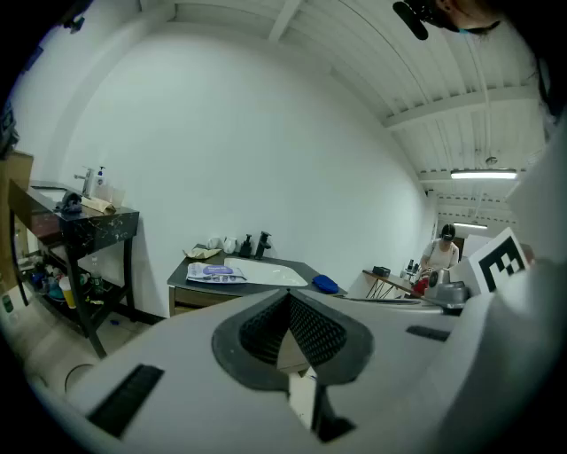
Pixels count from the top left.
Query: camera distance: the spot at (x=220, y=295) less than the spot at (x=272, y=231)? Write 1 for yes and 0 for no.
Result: 1
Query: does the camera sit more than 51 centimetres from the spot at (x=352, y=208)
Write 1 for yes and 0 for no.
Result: 1
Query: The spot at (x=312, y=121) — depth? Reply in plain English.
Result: From the viewpoint of this photo, the spot at (x=312, y=121) is 94.4 centimetres away.
